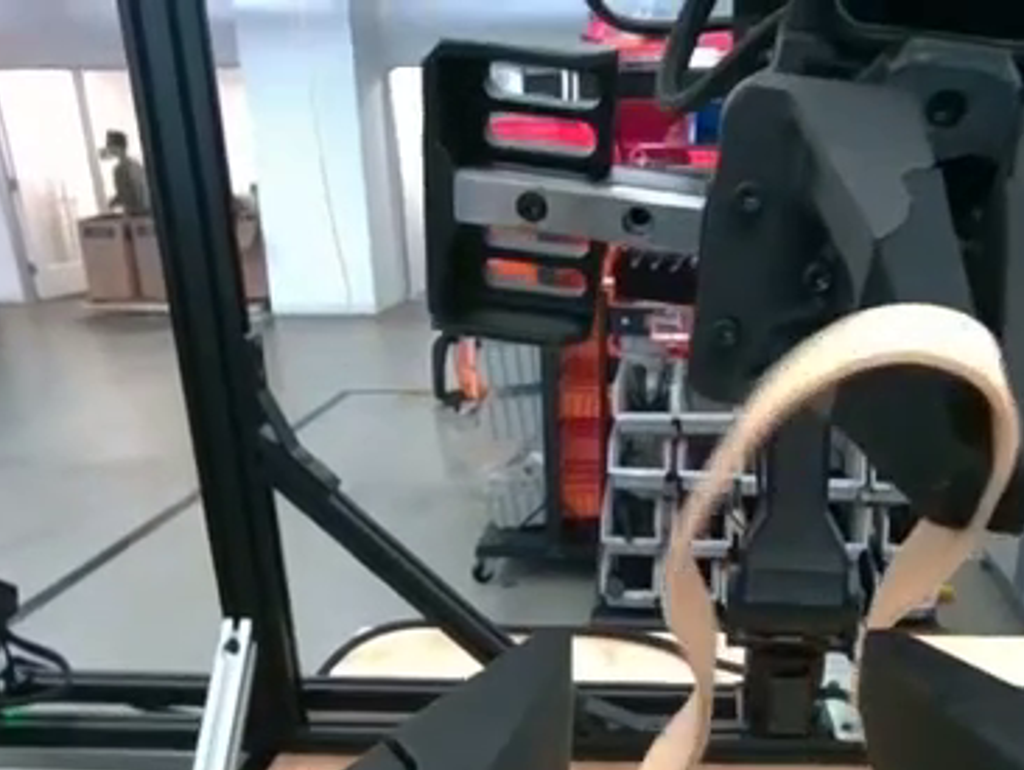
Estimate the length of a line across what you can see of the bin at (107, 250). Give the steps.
Physical size: about 49.5 cm
Edges: (104, 216), (114, 302)
Apparent size = sqrt((114 - 104)^2 + (302 - 216)^2) = 87 px
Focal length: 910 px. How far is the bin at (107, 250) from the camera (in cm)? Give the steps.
Depth = focal length * physical size / apparent size = 910 * 49.5 / 87 = 517.8 cm
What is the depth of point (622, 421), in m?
2.188
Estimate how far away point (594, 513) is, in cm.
262.9
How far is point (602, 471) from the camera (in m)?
2.421
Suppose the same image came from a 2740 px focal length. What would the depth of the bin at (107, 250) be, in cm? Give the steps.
Depth = focal length * physical size / apparent size = 2740 * 49.5 / 87 = 1559.0 cm
